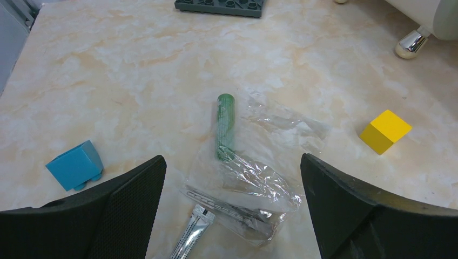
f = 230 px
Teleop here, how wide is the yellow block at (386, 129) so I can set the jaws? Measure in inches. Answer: 1.3 inches
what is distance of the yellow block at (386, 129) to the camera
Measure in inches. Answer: 7.8 inches
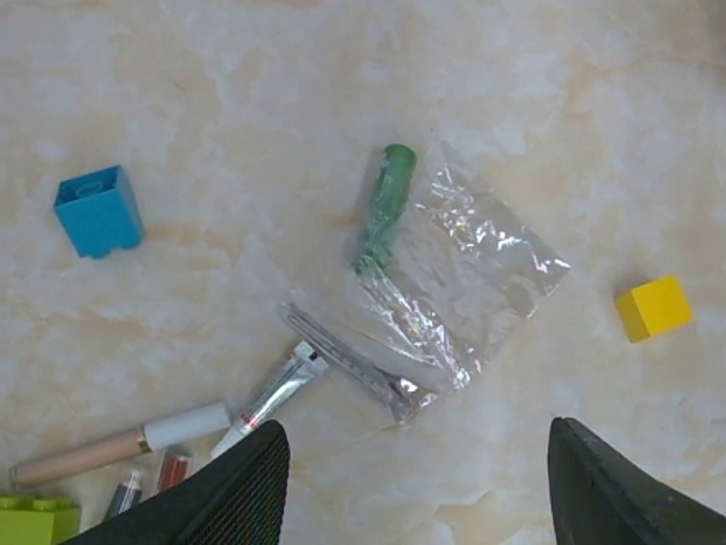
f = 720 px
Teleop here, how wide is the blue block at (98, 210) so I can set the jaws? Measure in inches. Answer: 1.4 inches
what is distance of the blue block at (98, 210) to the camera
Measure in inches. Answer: 13.3 inches
